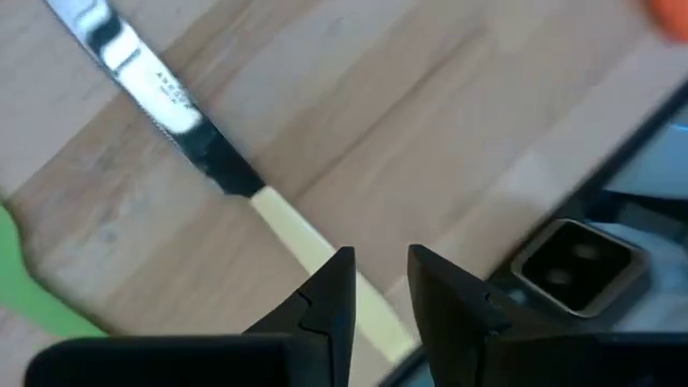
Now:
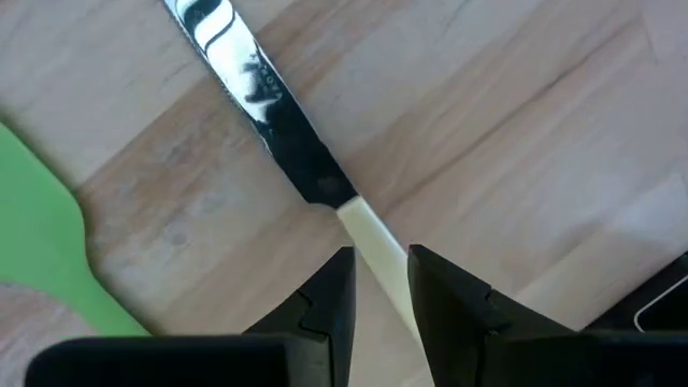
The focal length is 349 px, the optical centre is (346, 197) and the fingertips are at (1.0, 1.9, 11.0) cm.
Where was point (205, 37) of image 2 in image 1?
[116, 61]
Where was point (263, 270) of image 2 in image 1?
[192, 258]
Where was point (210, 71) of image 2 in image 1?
[122, 90]
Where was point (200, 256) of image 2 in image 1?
[132, 251]
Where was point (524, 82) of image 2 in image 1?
[401, 78]
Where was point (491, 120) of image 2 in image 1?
[378, 112]
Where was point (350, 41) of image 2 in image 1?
[246, 56]
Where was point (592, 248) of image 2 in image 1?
[482, 209]
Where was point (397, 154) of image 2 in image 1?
[299, 147]
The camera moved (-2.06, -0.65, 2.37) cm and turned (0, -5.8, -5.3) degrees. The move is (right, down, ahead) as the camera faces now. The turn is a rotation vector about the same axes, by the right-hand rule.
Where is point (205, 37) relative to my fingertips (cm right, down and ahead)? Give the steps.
Same point in image 1: (116, 61)
Lens distortion: small
Corrected for the turn = (116, 61) rotated by (0, 5.8, 5.3) degrees = (176, 51)
Shift in x = 176 - 205 = -29 px
Pixels from centre = 176 - 346 = -170 px
Depth = (focal length * move right - pixels from centre * move ahead) / shift = (349 * (-2.06) - (-170) * 2.37) / (-29) = (-718.94 - (-402.9)) / (-29) = -316.04 / (-29) = 10.9 cm
Right of the camera = (x - centre x) * depth / focal length = (205 - 346) * 10.9 / 349 = -4.4 cm
Down from the camera = (y - centre y) * depth / focal length = (37 - 197) * 10.9 / 349 = -5.0 cm
From the fingertips = (right, down, depth) - fingertips = (-4.4, -5.0, 10.9) - (1.0, 1.9, 11.0) = (-5.4, -6.9, -0.1) cm
Between the fingers? no
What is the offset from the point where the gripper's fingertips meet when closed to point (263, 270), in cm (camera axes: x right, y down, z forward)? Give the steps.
Same point in image 1: (192, 258)
Lens distortion: small
Corrected for the turn = (192, 258) rotated by (0, 5.8, 5.3) degrees = (228, 243)
Shift in x = 228 - 263 = -35 px
Pixels from centre = 228 - 346 = -118 px
Depth = (focal length * move right - pixels from centre * move ahead) / shift = (349 * (-2.06) - (-118) * 2.37) / (-35) = (-718.94 - (-279.66)) / (-35) = -439.28 / (-35) = 12.6 cm
Right of the camera = (x - centre x) * depth / focal length = (263 - 346) * 12.6 / 349 = -3.0 cm
Down from the camera = (y - centre y) * depth / focal length = (270 - 197) * 12.6 / 349 = 2.6 cm
From the fingertips = (right, down, depth) - fingertips = (-3.0, 2.6, 12.6) - (1.0, 1.9, 11.0) = (-4.0, 0.7, 1.6) cm
Between the fingers? maybe
